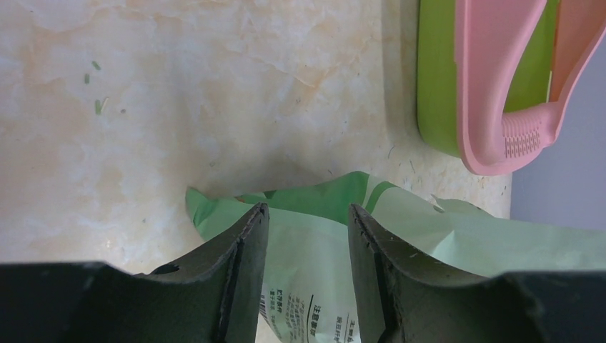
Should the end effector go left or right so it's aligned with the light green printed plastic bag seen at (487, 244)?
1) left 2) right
2)
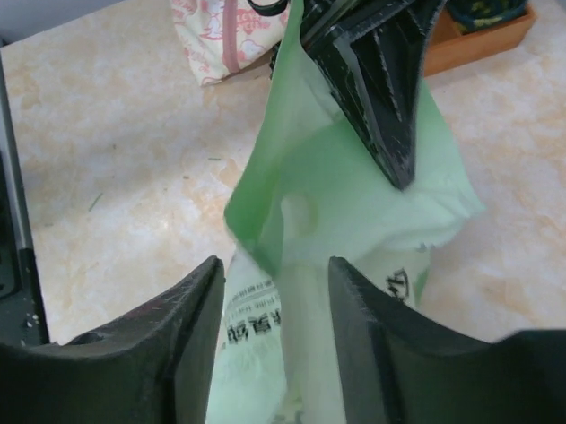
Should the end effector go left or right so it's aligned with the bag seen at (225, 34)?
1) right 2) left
2)
